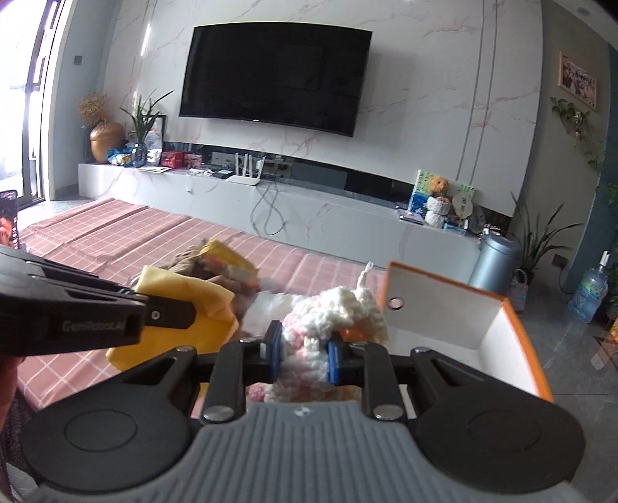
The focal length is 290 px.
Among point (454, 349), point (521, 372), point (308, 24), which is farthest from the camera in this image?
point (308, 24)

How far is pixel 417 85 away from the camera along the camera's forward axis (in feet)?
4.677

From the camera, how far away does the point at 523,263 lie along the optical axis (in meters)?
1.495

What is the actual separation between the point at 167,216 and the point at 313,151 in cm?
122.3

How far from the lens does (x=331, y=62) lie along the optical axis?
1.400m

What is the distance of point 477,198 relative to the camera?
1.604 metres

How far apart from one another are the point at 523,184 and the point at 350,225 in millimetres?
1259

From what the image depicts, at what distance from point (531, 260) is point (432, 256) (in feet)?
2.422

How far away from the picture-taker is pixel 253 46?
4.730ft

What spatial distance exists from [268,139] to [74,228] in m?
1.430

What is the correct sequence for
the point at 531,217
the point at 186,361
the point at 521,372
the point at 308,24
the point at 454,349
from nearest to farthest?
the point at 186,361 → the point at 521,372 → the point at 454,349 → the point at 308,24 → the point at 531,217

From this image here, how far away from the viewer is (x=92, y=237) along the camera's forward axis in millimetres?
578

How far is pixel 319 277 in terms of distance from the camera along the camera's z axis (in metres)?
0.595

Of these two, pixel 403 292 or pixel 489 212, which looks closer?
pixel 403 292

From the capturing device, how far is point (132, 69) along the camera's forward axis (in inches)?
68.18

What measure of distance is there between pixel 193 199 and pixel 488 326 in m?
1.799

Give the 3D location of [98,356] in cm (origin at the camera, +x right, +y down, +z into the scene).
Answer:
(-26.9, 12.4, 29.3)

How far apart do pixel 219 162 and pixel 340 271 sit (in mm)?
1621

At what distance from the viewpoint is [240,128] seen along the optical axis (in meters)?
1.788

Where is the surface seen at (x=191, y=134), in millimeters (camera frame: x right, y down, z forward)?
(-831, -930, 1877)

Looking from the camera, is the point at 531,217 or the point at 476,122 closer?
the point at 476,122

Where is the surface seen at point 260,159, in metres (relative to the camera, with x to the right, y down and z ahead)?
(-0.291, -0.662, 1.804)

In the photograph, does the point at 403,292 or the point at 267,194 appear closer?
the point at 403,292
